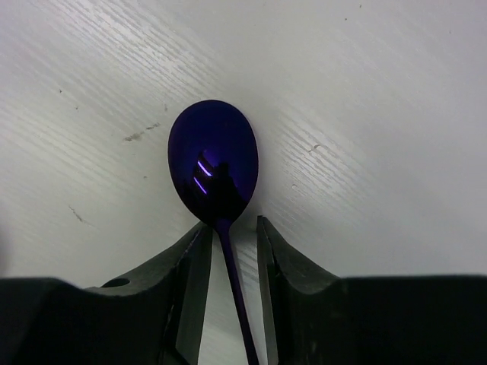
Q: lateral offset of the spoon @ [211, 148] from the end effector's fingertips. Left: 9 millimetres
How much reach is still needed along the approach axis to get level with the spoon @ [211, 148]? 12 millimetres
